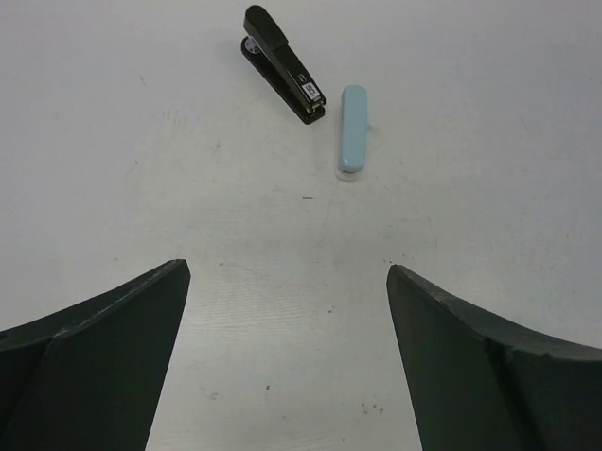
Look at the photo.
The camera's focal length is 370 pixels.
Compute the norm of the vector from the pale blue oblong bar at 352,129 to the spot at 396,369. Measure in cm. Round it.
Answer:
approx. 26 centimetres
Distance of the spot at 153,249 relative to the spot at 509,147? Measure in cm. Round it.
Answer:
approx. 46 centimetres
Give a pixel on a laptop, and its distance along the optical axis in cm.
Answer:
I'd need a view that shows the laptop, and this one doesn't.
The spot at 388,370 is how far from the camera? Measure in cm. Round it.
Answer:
approx. 38 centimetres
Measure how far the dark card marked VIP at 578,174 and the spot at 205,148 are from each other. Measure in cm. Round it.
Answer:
This photo doesn't show any dark card marked VIP.
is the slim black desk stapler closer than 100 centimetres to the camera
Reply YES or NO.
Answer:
YES
